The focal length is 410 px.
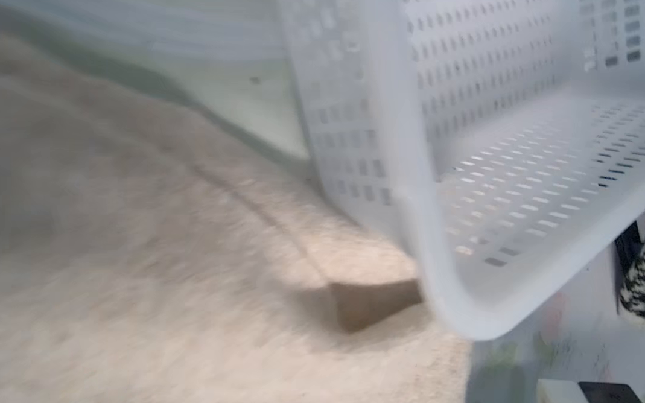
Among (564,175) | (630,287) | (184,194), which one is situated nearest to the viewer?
(184,194)

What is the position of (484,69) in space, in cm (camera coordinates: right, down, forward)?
(11.4, -8.7, 29.3)

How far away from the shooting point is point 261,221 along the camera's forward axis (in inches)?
7.46

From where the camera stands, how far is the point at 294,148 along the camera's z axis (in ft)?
0.659

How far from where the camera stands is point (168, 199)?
6.64 inches

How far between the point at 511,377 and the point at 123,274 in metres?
0.326

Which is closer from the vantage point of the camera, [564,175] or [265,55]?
[265,55]

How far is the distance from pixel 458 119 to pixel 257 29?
0.504 ft

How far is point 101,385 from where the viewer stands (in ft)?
0.508

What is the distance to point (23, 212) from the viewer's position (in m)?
0.142

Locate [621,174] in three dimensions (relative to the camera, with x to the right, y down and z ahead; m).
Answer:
(0.159, -0.013, 0.223)

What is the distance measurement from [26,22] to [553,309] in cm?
42.9

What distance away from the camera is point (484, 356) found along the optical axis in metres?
0.323

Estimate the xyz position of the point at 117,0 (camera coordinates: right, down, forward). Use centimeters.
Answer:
(-8.0, -7.3, 15.7)

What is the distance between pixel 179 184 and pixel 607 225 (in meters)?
0.192

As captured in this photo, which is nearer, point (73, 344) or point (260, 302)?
point (73, 344)

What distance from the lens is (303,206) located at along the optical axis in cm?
20.1

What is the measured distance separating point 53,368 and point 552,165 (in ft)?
0.872

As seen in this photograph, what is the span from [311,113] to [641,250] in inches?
15.44

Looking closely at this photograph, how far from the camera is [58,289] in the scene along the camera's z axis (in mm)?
148

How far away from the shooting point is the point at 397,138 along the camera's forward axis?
11.1 centimetres

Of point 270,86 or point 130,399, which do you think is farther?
point 270,86

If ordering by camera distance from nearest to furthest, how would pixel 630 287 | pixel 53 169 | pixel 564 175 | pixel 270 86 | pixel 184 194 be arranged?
1. pixel 53 169
2. pixel 184 194
3. pixel 270 86
4. pixel 564 175
5. pixel 630 287
